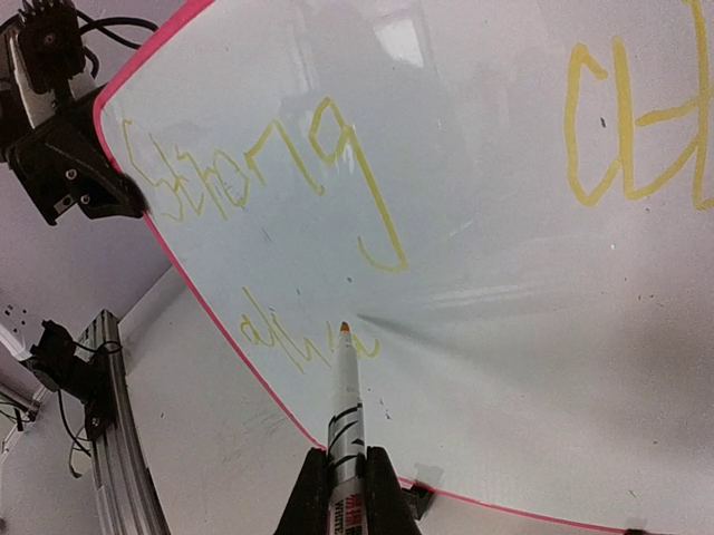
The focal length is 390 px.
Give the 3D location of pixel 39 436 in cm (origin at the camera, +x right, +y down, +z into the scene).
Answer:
(-64.5, 35.0, 56.7)

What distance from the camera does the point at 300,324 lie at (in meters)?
0.171

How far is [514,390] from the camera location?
0.126m

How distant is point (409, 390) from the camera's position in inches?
6.37

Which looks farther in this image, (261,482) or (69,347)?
(69,347)

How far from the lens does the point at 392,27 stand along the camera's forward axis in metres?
0.071

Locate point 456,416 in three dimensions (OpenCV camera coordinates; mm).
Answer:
(47, 65, 156)

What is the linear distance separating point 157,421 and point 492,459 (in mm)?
445

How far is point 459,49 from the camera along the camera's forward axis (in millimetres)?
68

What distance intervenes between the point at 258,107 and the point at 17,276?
746 millimetres

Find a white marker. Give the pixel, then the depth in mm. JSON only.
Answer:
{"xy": [348, 411], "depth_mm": 102}

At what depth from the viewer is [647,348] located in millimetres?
85

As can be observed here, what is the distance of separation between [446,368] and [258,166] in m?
0.099

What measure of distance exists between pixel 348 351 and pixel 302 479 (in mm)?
56

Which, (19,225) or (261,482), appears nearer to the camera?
(261,482)

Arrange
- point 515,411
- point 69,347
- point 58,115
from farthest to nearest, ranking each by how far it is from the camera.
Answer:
point 69,347 → point 58,115 → point 515,411

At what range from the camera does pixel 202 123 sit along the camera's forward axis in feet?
0.391

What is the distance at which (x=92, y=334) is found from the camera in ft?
2.148
